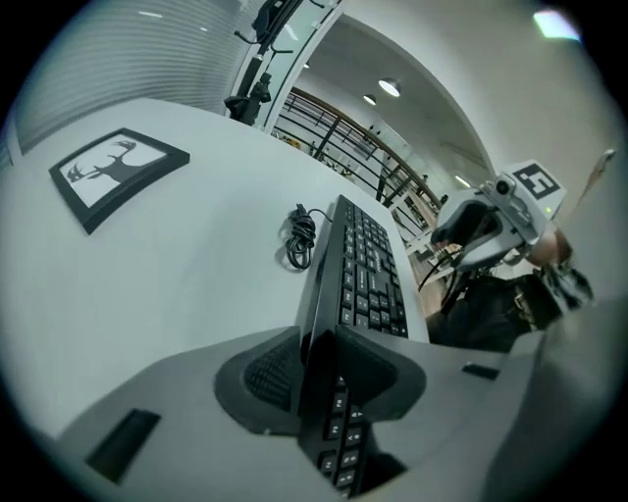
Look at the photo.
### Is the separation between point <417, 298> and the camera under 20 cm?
nope

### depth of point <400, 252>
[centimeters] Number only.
30.9

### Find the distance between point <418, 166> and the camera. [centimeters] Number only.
464.2

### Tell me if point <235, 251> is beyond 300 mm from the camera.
nope

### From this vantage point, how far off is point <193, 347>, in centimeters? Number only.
7.3

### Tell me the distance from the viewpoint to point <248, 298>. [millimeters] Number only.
114

